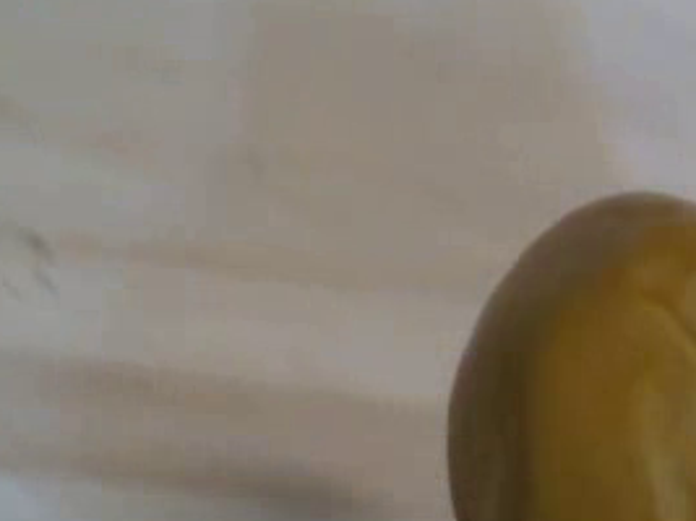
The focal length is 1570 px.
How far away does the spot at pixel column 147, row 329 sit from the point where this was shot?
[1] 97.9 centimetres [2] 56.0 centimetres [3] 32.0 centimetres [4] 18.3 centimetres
3
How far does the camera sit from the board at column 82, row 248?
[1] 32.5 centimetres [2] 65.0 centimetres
1
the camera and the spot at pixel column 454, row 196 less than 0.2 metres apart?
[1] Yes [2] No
2
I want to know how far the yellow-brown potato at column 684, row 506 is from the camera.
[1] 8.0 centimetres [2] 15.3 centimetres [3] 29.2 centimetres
2
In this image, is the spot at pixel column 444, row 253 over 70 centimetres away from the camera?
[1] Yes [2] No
2
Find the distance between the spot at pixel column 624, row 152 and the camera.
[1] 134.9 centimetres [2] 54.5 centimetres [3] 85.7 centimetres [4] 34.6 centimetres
4
